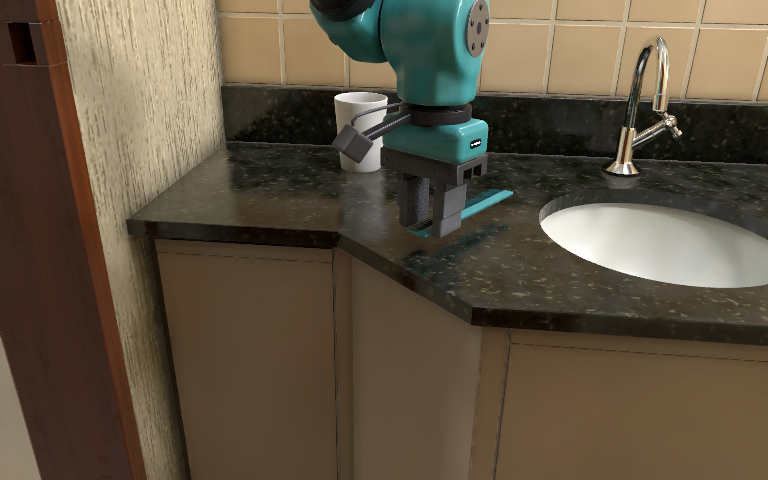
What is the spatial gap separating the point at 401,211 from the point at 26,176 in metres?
0.372

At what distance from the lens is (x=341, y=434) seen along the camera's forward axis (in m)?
0.832

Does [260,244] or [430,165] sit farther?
[260,244]

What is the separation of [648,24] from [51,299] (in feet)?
2.792

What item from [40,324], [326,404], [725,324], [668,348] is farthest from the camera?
[326,404]

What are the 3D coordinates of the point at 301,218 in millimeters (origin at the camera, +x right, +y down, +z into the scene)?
(-96, -25, 717)

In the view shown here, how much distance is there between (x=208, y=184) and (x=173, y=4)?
9.30 inches

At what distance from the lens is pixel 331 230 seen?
0.686m

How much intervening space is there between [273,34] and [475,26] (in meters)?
0.490

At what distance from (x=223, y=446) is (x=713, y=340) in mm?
640

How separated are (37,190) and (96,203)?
57 mm

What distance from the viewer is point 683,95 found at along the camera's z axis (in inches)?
36.08

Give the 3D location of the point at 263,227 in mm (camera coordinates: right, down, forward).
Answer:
(-135, -14, 692)

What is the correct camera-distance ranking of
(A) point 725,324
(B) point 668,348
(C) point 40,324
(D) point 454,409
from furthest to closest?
(C) point 40,324 > (D) point 454,409 > (B) point 668,348 > (A) point 725,324

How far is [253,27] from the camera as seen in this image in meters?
0.943

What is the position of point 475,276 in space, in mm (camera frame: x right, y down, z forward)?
(87, 35, 591)

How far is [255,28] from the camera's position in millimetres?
944

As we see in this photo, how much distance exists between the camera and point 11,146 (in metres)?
0.597

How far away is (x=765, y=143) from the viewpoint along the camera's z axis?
0.918m

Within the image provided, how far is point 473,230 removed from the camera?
0.692 m

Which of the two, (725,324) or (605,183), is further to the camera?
(605,183)

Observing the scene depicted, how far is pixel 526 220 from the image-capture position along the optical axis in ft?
2.364

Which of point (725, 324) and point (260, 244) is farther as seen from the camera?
point (260, 244)
